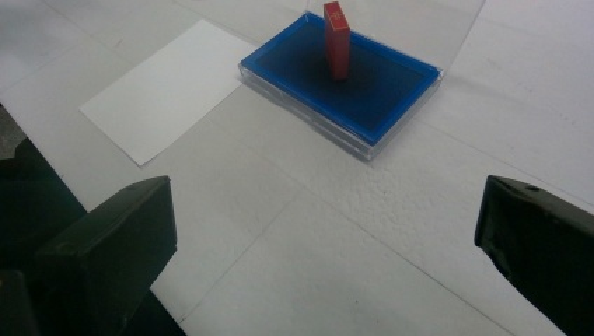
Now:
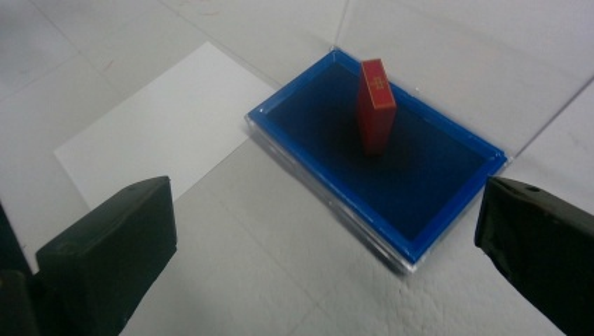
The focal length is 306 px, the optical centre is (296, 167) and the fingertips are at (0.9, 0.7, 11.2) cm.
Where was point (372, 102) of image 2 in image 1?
[332, 27]
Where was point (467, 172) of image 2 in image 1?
[410, 84]
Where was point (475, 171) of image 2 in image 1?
[416, 83]
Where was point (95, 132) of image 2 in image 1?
[113, 91]
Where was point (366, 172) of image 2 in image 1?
[335, 91]
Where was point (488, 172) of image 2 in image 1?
[426, 83]
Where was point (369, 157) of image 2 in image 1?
[337, 82]
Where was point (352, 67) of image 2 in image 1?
[321, 24]
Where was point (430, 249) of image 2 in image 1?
[386, 136]
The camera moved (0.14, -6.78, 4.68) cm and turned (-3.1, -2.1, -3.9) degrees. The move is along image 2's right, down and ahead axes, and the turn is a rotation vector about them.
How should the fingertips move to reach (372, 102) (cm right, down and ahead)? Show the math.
In image 1: (332, 27)
Lens distortion: small
Without the rotation = (332, 27) rotated by (3.1, 2.1, 3.9) degrees = (355, 9)
Disparity in y = 9 − 102 = -93 px
Pixels from centre = 9 − 167 = -158 px
Depth = (focal length × move down − pixels from centre × move ahead) / disparity = (306 × (-6.78) − (-158) × 4.68) / (-93) = (-2074.68 − (-739.44)) / (-93) = -1335.24 / (-93) = 14.4 cm
Right of the camera = (x − centre x) × depth / focal length = (372 − 296) × 14.4 / 306 = 3.6 cm
Down from the camera = (y − centre y) × depth / focal length = (102 − 167) × 14.4 / 306 = -3.1 cm
From the fingertips = (right, down, depth) − fingertips = (3.6, -3.1, 14.4) − (0.9, 0.7, 11.2) = (2.7, -3.8, 3.2) cm
Between the fingers? no
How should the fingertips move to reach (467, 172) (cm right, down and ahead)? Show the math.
In image 1: (410, 84)
Lens distortion: small
Without the rotation = (410, 84) rotated by (3.1, 2.1, 3.9) degrees = (431, 73)
Disparity in y = 73 − 172 = -99 px
Pixels from centre = 73 − 167 = -94 px
Depth = (focal length × move down − pixels from centre × move ahead) / disparity = (306 × (-6.78) − (-94) × 4.68) / (-99) = (-2074.68 − (-439.92)) / (-99) = -1634.76 / (-99) = 16.5 cm
Right of the camera = (x − centre x) × depth / focal length = (467 − 296) × 16.5 / 306 = 9.2 cm
Down from the camera = (y − centre y) × depth / focal length = (172 − 167) × 16.5 / 306 = 0.3 cm
From the fingertips = (right, down, depth) − fingertips = (9.2, 0.3, 16.5) − (0.9, 0.7, 11.2) = (8.3, -0.4, 5.3) cm
Between the fingers? no
